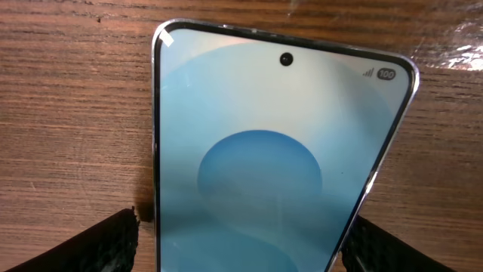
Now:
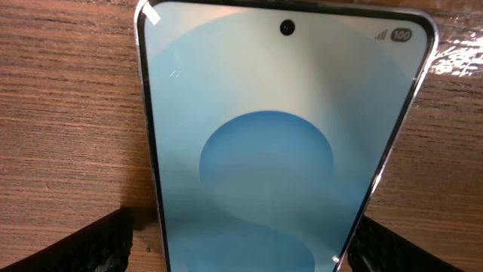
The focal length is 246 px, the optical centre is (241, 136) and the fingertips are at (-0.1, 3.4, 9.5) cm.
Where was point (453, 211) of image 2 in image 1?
[433, 206]
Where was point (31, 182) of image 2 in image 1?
[20, 182]
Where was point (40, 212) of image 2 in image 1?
[30, 212]
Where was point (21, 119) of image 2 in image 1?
[7, 123]
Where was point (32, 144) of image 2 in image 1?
[18, 146]
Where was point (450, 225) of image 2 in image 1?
[431, 221]
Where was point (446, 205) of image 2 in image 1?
[424, 199]
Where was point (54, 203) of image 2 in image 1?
[42, 202]
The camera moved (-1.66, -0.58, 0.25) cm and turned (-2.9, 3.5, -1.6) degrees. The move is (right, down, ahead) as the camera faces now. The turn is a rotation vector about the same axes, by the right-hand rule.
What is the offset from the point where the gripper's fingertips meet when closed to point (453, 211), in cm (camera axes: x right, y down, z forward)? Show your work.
In image 1: (433, 206)
Lens distortion: small
With the camera's turn undone = (433, 206) rotated by (2.9, -3.5, 1.6) degrees = (406, 195)
Disparity in x = 406 - 453 = -47 px
Pixels from centre = 406 - 241 = 165 px
Depth = (focal length * move right - pixels from centre * move ahead) / disparity = (246 * (-1.66) - 165 * 0.25) / (-47) = (-408.36 - 41.25) / (-47) = -449.61 / (-47) = 9.6 cm
Right of the camera: about 8.4 cm
Down from the camera: about 3.0 cm
From the fingertips = (right, down, depth) - fingertips = (8.4, 3.0, 9.6) - (-0.1, 3.4, 9.5) = (8.5, -0.4, 0.1) cm
Between the fingers? no
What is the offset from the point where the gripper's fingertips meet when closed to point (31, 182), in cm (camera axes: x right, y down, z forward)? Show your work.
In image 1: (20, 182)
Lens distortion: small
With the camera's turn undone = (20, 182) rotated by (2.9, -3.5, 1.6) degrees = (-8, 165)
Disparity in x = -8 - 31 = -39 px
Pixels from centre = -8 - 241 = -249 px
Depth = (focal length * move right - pixels from centre * move ahead) / disparity = (246 * (-1.66) - (-249) * 0.25) / (-39) = (-408.36 - (-62.25)) / (-39) = -346.11 / (-39) = 8.9 cm
Right of the camera = (x - centre x) * depth / focal length = (31 - 241) * 8.9 / 246 = -7.6 cm
Down from the camera = (y - centre y) * depth / focal length = (182 - 136) * 8.9 / 246 = 1.7 cm
From the fingertips = (right, down, depth) - fingertips = (-7.6, 1.7, 8.9) - (-0.1, 3.4, 9.5) = (-7.5, -1.7, -0.6) cm
Between the fingers? no
